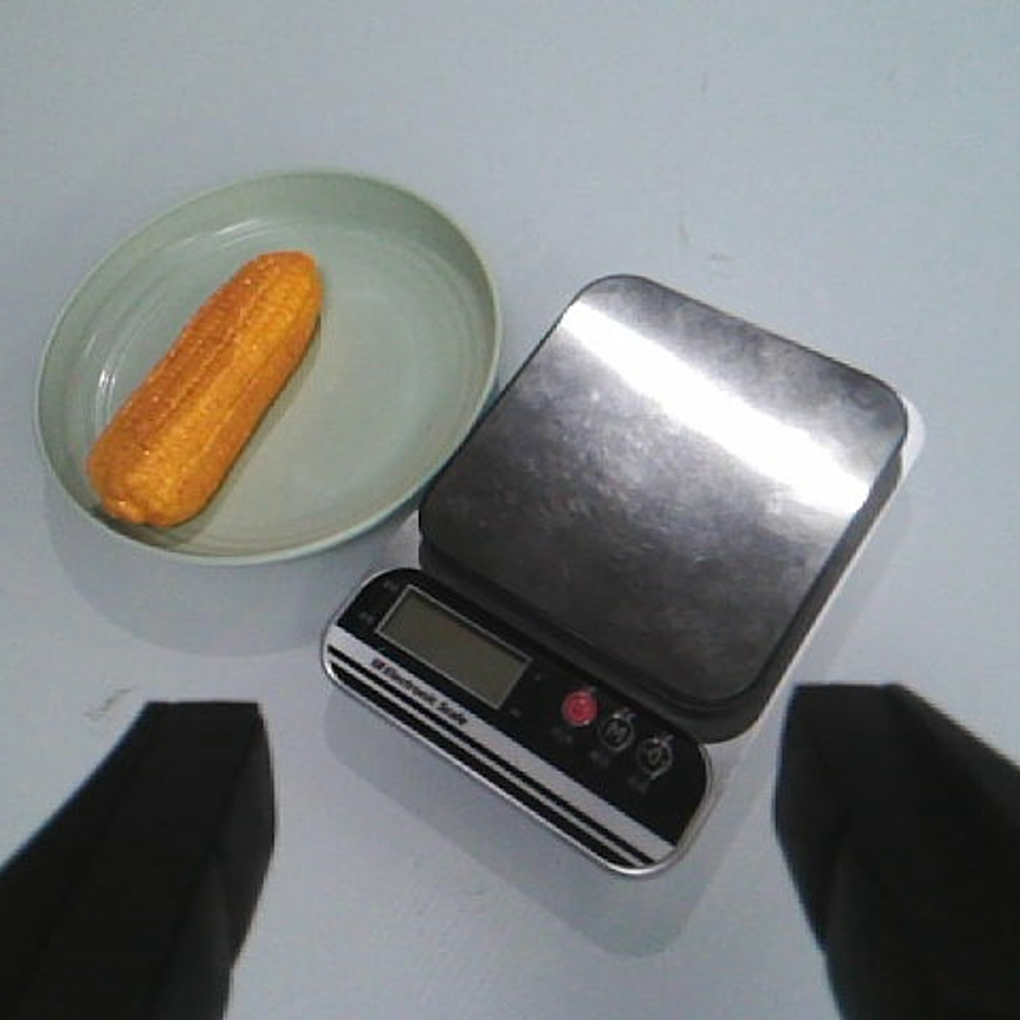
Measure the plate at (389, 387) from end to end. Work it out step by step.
Actual size ≈ 19.3 cm
Endpoints: (107, 528), (430, 205)
Size in pixels = sqrt((430 - 107)^2 + (528 - 205)^2) = 457 px
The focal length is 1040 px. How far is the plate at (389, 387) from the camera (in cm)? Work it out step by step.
Depth = focal length * actual size / size in pixels = 1040 * 19.3 / 457 = 43.9 cm
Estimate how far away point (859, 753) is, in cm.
10.2
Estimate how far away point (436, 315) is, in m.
0.45
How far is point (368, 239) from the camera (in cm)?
47.8
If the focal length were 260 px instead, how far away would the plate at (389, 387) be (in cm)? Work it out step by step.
Depth = focal length * actual size / size in pixels = 260 * 19.3 / 457 = 11.0 cm
